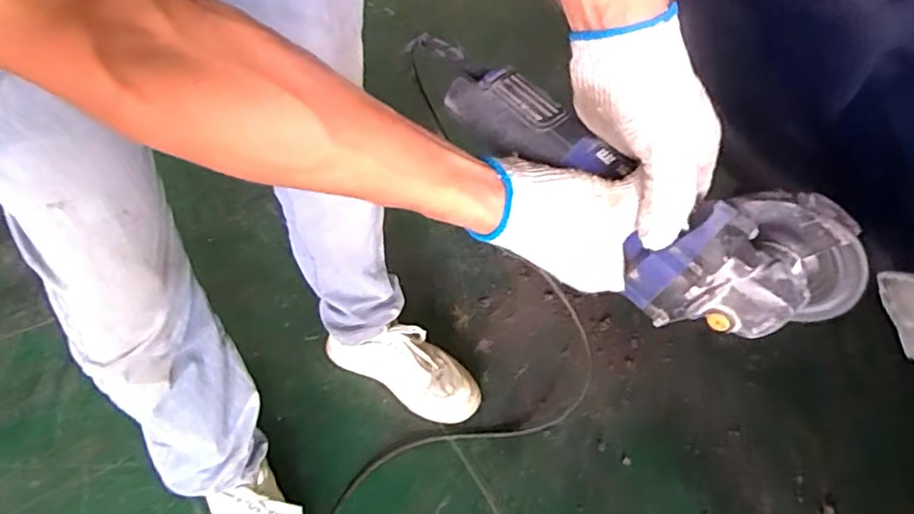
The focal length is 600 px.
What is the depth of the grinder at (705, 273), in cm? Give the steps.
Opposite edges: (443, 101), (868, 276)
Real size ≈ 31.1 cm
Size in pixels = √((868 - 443)² + (276 - 101)²) = 460 px
Distance from the camera = focal length · real size / size in pixels = 600 · 31.1 / 460 = 40.6 cm
